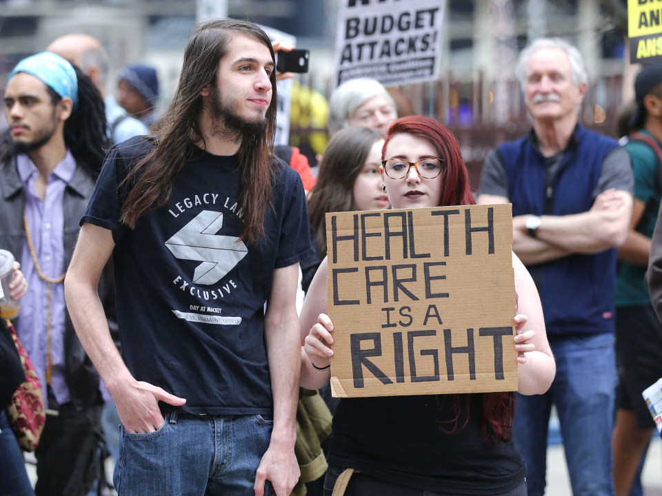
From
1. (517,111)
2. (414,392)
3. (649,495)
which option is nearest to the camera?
(414,392)

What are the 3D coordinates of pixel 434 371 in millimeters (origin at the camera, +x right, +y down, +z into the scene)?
(290, 349, 4465)

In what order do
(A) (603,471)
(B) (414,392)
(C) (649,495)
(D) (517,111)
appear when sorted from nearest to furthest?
1. (B) (414,392)
2. (A) (603,471)
3. (C) (649,495)
4. (D) (517,111)

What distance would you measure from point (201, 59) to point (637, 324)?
13.4 feet

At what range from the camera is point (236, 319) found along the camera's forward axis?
498 cm

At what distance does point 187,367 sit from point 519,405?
3.13 m

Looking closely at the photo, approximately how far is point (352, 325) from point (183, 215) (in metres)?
0.72

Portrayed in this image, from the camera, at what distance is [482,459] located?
4.68 meters

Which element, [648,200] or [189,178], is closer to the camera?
[189,178]

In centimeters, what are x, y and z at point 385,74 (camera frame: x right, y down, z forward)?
(35, -113, 1030)

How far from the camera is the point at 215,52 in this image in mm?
4996

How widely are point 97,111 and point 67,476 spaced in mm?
1895

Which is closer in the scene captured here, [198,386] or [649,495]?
[198,386]

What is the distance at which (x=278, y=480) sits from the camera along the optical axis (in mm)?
4918

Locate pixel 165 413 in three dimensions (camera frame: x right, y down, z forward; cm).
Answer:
(-50, 50, 480)

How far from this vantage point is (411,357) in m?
4.49

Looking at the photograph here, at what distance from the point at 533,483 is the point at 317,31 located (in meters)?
46.6

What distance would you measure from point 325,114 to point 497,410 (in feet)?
49.8

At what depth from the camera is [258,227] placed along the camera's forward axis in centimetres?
503

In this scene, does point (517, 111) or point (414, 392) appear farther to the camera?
point (517, 111)

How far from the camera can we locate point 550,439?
12.5 meters

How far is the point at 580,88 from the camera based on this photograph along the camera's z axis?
332 inches

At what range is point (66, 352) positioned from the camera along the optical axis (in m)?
7.31
